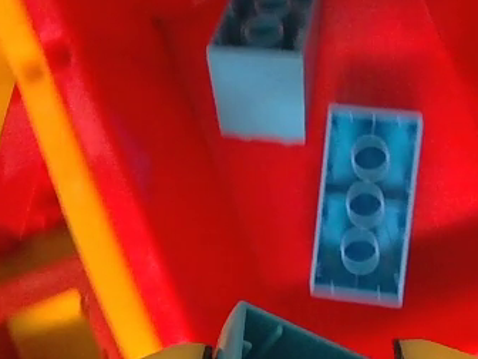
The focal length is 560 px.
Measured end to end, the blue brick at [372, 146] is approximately 6.6 cm.
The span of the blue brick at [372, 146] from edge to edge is 3.2 cm.
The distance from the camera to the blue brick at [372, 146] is 18.9 cm.
